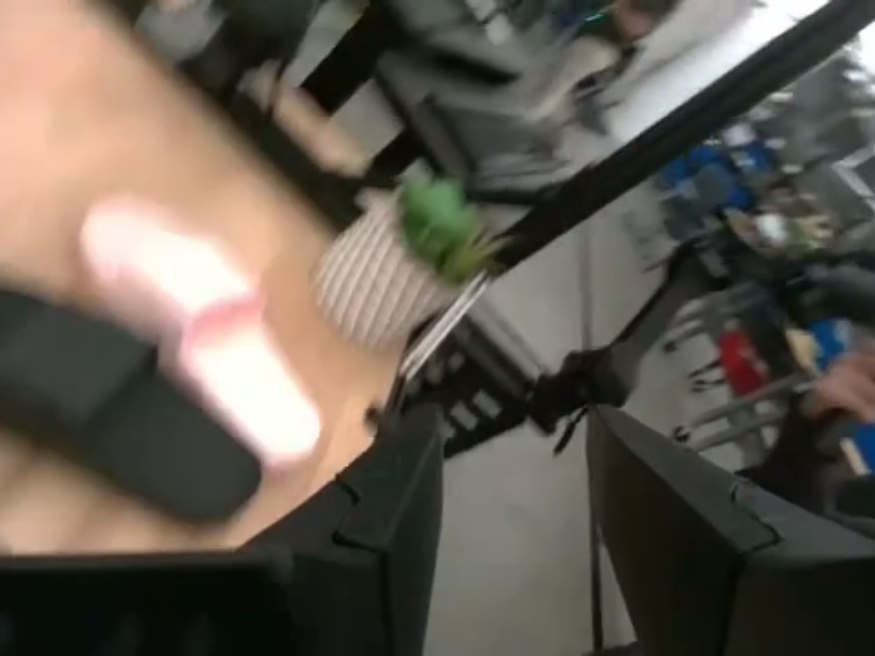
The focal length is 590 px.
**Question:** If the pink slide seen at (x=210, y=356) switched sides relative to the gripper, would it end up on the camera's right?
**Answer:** yes

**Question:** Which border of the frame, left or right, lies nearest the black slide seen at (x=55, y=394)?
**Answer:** left

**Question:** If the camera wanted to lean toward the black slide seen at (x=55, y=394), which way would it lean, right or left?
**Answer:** left

